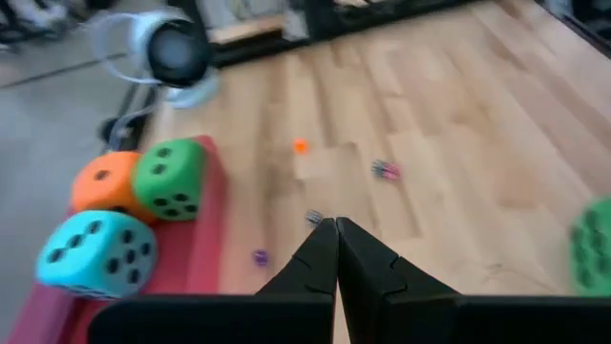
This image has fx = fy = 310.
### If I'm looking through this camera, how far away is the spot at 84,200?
36.1 centimeters

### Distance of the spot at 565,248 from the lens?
28.8 centimeters

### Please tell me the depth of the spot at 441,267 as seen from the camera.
30.4 centimeters

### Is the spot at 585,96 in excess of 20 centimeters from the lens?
yes

